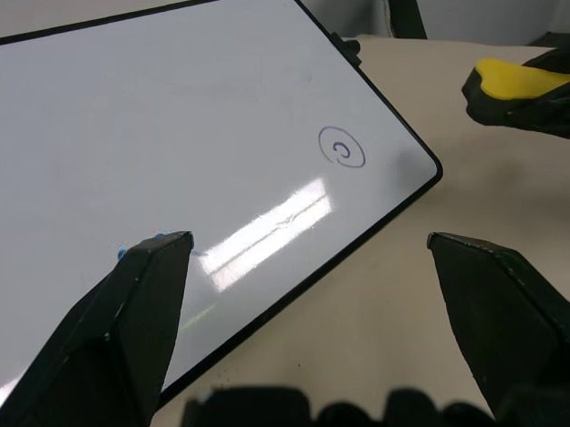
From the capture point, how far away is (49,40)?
0.661ft

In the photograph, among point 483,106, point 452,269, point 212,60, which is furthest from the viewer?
point 212,60

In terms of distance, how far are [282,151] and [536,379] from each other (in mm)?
176

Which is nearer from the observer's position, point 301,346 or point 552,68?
point 301,346

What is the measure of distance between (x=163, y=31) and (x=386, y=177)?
17.3 cm

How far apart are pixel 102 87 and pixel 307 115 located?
0.123 m

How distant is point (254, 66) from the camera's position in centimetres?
24.3

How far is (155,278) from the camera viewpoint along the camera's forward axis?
7.5cm

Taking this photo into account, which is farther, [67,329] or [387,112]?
[387,112]

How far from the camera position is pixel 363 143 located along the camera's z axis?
0.802 feet

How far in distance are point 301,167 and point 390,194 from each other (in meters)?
0.061

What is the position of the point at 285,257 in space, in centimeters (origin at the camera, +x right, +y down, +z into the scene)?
(0.0, 2.4, 19.2)

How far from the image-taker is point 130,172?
0.603 feet

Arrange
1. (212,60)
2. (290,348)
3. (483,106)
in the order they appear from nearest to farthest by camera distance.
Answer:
(290,348) → (483,106) → (212,60)

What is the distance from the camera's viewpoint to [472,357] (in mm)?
82

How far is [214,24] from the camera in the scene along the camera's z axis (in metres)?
0.248

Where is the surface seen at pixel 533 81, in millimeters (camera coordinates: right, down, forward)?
(138, -74, 200)

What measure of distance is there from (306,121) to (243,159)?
56 mm

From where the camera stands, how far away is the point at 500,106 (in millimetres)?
195

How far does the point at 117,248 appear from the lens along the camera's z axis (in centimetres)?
16.7

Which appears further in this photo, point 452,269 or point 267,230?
point 267,230

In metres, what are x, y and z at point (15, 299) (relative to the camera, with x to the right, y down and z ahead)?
(-0.111, 0.036, 0.146)

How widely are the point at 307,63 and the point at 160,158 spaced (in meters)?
0.134
